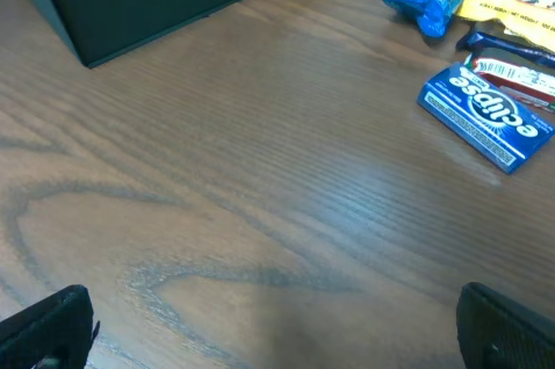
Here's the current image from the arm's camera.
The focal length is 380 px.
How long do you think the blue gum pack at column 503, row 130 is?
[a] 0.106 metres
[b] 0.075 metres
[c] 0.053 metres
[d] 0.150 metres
[b] 0.075 metres
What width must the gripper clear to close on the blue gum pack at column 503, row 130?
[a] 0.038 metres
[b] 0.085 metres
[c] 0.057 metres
[a] 0.038 metres
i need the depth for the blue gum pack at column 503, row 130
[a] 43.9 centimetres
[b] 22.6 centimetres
[b] 22.6 centimetres
